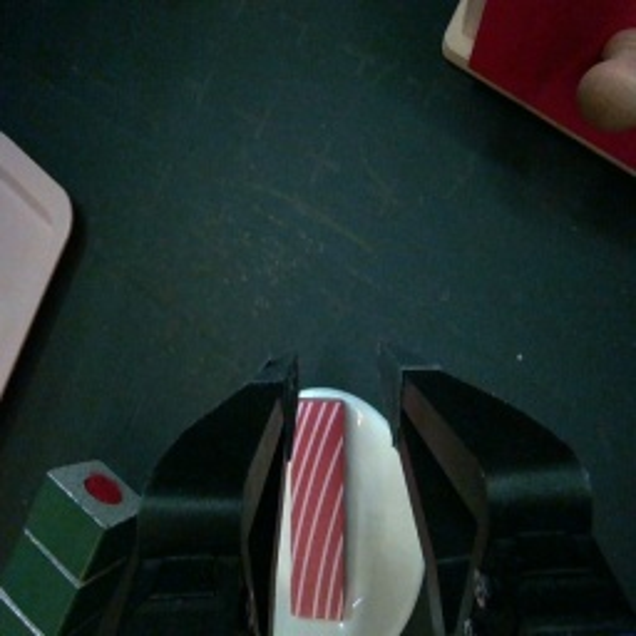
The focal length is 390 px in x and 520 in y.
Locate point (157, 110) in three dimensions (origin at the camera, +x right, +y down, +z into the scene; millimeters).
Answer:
(-96, -94, 234)

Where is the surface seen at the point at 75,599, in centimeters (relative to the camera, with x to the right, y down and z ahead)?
(-9.8, 8.6, 15.7)

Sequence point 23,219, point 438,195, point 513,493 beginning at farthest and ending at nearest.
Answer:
point 23,219 → point 438,195 → point 513,493

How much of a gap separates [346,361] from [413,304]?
0.130 feet

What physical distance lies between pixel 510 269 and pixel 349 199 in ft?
0.278

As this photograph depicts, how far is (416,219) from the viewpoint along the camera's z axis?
7.87 inches

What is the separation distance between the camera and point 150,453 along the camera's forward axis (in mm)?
206

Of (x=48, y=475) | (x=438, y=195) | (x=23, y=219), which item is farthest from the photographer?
(x=23, y=219)

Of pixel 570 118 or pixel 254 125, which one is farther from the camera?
pixel 254 125

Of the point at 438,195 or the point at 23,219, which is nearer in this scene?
the point at 438,195

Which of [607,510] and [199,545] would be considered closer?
[199,545]

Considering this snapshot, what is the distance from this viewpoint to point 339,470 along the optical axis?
0.573 feet

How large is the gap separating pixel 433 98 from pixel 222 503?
192 mm

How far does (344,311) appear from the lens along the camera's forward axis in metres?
0.200

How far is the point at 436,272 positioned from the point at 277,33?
0.457 ft

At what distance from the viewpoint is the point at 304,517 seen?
6.85 inches

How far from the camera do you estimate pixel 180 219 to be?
8.74 inches

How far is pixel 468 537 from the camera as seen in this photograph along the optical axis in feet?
0.341

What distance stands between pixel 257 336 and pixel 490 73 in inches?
6.03

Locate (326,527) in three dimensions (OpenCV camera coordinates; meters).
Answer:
(0.004, 0.069, 0.172)

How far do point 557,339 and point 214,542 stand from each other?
174 mm

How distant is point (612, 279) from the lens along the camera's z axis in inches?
7.14

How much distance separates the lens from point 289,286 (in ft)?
0.678
